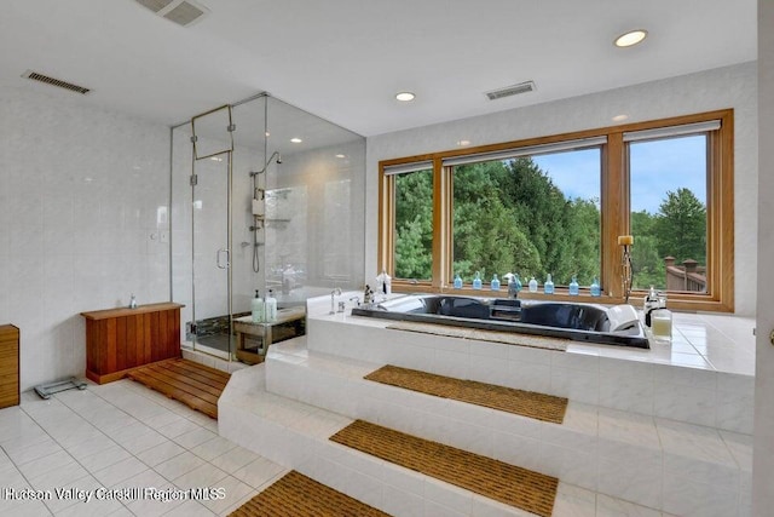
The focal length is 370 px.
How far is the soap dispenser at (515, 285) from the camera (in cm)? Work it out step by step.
Edges: (514, 273), (514, 299)
True size ≈ 23.5 cm
Apparent size = 299 - 273 = 26 px
Depth = focal length × true size / apparent size = 370 × 23.5 / 26 = 334.4 cm
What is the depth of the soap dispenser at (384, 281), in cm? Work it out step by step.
Edges: (384, 270), (383, 294)
True size ≈ 24.4 cm
Apparent size = √((384 - 383)² + (294 - 270)²) = 24 px
Depth = focal length × true size / apparent size = 370 × 24.4 / 24 = 376.2 cm
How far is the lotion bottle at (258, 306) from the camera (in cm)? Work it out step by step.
Edges: (257, 289), (258, 323)
True size ≈ 28.8 cm
Apparent size = √((258 - 257)² + (323 - 289)²) = 34 px
Depth = focal length × true size / apparent size = 370 × 28.8 / 34 = 313.4 cm
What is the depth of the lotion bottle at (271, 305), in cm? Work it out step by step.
Edges: (270, 288), (271, 322)
True size ≈ 28.8 cm
Apparent size = √((271 - 270)² + (322 - 288)²) = 34 px
Depth = focal length × true size / apparent size = 370 × 28.8 / 34 = 313.4 cm
